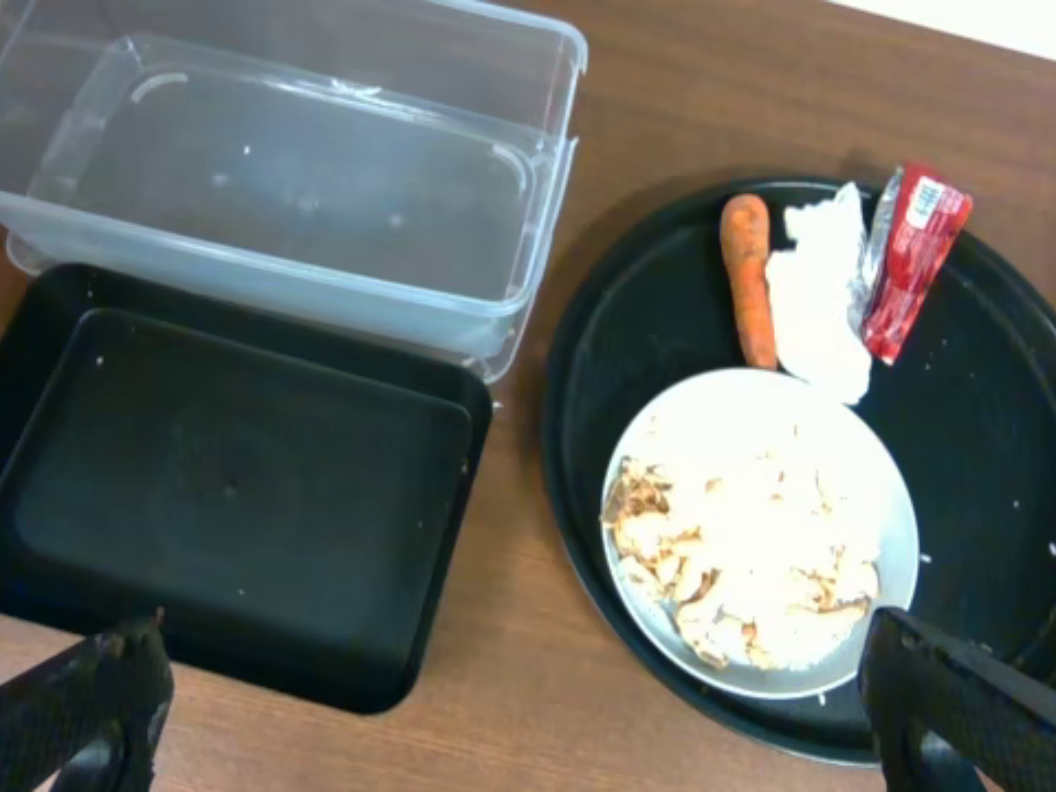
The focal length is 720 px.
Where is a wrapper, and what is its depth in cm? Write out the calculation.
Pixel: (914, 229)
Endpoints: (866, 246), (933, 279)
Size in pixels = sqrt((933 - 866)^2 + (279 - 246)^2) = 75 px
True size ≈ 4.8 cm
Distance from the camera = focal length * true size / size in pixels = 720 * 4.8 / 75 = 46.1 cm
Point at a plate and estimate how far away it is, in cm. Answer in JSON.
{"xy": [898, 529], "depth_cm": 41.9}
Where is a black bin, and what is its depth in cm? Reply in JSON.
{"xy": [192, 485], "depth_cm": 40.9}
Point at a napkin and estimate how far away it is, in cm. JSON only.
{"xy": [826, 289], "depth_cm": 46.4}
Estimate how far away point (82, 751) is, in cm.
7.7
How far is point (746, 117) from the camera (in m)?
0.528
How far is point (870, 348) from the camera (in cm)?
46.4
